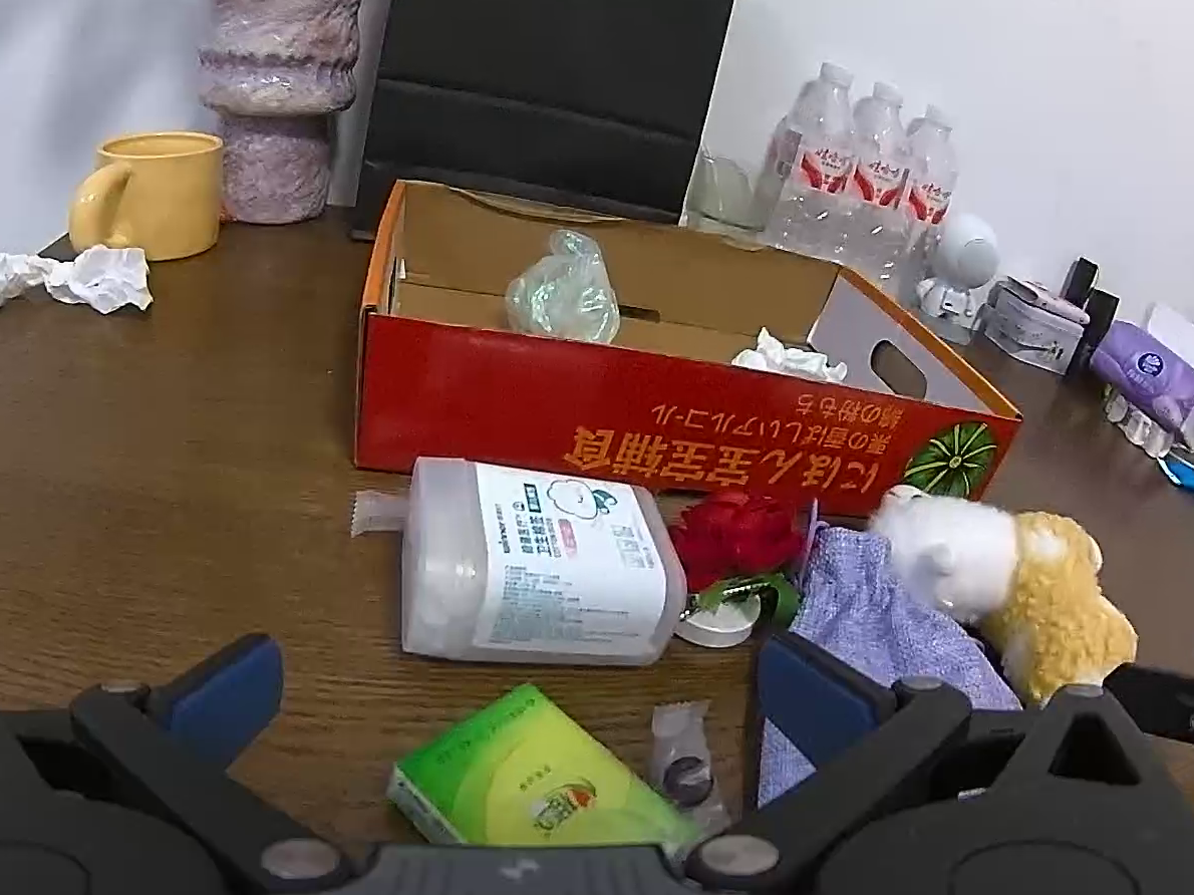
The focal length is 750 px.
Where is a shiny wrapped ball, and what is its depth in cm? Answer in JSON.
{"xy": [562, 291], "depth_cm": 40.5}
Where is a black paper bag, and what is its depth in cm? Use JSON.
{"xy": [557, 45], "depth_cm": 50.1}
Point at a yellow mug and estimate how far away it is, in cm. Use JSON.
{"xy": [151, 196], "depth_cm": 44.0}
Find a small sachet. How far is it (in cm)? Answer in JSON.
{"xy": [682, 763], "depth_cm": 20.1}
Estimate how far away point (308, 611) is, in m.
0.241
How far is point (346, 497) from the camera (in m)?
0.296
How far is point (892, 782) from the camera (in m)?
0.069
